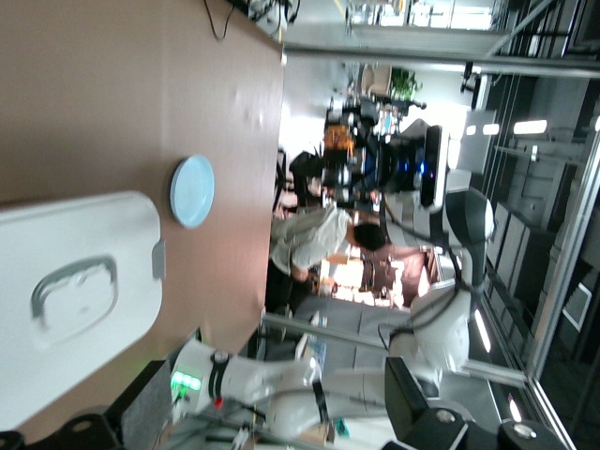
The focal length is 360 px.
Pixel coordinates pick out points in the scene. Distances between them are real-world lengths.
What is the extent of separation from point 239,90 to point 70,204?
80.9cm

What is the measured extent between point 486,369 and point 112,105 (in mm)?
1722

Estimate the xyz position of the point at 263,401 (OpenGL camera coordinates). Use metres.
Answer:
(-0.106, -0.469, -0.982)

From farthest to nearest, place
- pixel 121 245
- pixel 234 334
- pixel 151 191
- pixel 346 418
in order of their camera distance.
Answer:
pixel 234 334 > pixel 346 418 > pixel 151 191 > pixel 121 245

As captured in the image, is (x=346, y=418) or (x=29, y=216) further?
(x=346, y=418)

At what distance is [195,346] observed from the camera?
105.3cm

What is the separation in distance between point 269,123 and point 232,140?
0.328 m

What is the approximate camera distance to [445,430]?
0.098 meters

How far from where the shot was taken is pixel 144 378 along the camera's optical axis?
5.19 inches

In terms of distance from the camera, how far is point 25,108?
0.511 m

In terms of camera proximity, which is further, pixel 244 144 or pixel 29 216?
pixel 244 144

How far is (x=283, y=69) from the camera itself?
1.484 metres

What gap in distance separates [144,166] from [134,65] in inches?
7.79

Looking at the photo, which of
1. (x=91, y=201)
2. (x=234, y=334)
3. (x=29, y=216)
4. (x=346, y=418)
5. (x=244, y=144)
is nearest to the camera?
(x=29, y=216)

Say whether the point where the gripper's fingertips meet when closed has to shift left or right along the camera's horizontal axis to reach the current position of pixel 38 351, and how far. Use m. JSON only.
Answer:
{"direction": "left", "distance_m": 0.295}

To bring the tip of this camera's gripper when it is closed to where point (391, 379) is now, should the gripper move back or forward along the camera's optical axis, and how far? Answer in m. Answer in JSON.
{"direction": "back", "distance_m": 0.025}

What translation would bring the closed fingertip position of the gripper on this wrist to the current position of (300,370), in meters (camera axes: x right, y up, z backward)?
(0.004, -0.318, -0.808)

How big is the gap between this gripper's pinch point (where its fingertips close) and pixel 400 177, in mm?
338

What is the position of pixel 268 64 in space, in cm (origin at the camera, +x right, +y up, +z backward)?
(-12.6, 60.3, -132.4)

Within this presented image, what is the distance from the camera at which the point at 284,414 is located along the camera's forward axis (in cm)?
90.0

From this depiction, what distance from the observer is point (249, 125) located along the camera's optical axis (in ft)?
4.117

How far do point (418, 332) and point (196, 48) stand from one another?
81.9 cm

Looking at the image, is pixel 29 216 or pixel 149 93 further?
pixel 149 93

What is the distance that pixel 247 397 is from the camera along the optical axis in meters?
0.951

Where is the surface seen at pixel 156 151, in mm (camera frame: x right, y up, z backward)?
(-323, 171, -796)

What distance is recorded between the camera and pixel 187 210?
0.938 m

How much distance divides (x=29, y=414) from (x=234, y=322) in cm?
100.5
